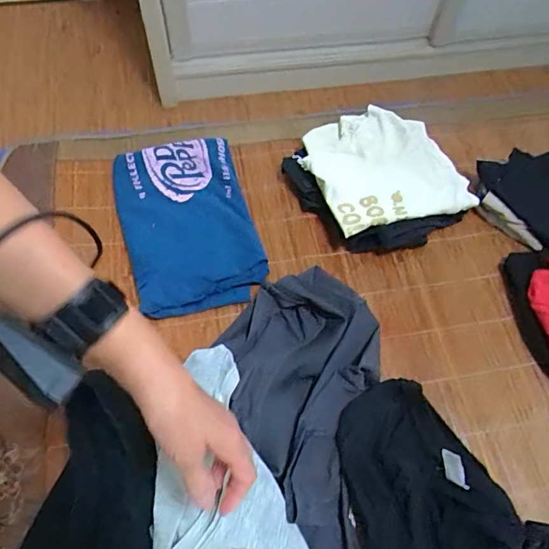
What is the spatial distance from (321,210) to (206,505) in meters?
0.47

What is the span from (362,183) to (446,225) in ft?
0.52

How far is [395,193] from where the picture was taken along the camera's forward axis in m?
0.71

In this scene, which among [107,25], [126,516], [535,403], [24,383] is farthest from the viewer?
[107,25]

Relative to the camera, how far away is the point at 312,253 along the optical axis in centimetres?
71.5

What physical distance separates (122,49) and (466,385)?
1440 mm

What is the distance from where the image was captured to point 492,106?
873 mm

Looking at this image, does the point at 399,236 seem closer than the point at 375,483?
No

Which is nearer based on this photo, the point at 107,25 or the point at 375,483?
the point at 375,483

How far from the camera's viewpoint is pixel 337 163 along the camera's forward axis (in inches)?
29.03

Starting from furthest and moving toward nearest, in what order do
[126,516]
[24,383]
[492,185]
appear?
[492,185], [126,516], [24,383]

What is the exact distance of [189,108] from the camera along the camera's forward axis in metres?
1.49

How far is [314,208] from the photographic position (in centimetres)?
74.0

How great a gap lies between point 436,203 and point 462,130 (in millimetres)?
254

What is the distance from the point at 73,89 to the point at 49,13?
0.908 feet

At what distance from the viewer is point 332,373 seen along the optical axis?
611 millimetres

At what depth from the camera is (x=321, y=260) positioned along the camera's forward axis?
71.2cm

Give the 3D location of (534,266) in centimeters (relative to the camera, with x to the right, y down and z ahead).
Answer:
(38.5, -1.2, 71.3)

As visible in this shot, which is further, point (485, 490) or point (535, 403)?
point (535, 403)

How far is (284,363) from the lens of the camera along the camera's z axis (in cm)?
61.0

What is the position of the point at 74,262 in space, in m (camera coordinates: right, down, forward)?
(-0.144, -0.009, 0.344)

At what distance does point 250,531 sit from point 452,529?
0.21 m

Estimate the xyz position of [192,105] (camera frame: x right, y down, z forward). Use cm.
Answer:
(-25.5, -52.2, 148.7)
